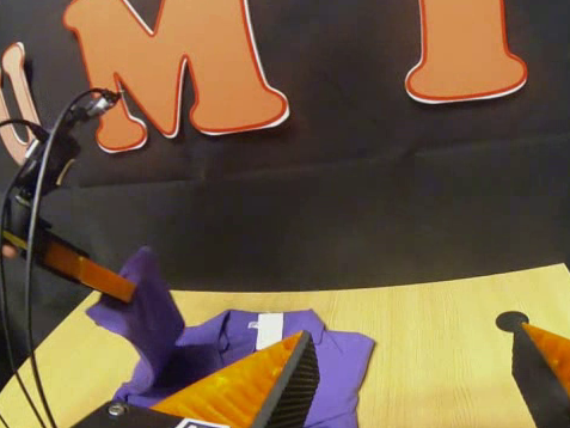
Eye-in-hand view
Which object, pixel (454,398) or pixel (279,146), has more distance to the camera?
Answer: pixel (279,146)
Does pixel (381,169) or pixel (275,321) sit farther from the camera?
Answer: pixel (275,321)
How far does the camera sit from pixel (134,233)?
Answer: 73.8 centimeters
